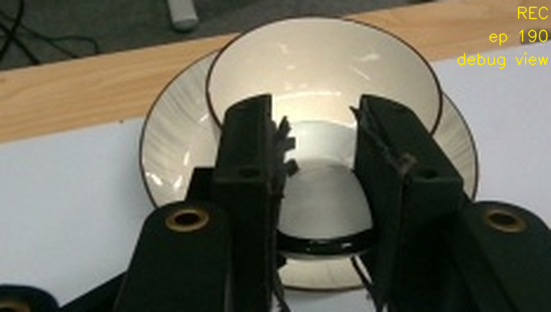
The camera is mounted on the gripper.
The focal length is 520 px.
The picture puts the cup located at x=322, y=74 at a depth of 292 millimetres.
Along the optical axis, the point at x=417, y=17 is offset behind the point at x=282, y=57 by 158 millimetres.
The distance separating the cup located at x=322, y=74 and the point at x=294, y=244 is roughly 214 millimetres.
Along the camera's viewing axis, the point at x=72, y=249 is 267 millimetres out.
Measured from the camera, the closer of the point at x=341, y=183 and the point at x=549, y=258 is the point at x=549, y=258.
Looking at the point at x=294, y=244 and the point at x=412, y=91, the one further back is the point at x=412, y=91.
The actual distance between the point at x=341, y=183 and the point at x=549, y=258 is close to 41 millimetres.
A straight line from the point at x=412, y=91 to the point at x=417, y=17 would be 205 millimetres long.
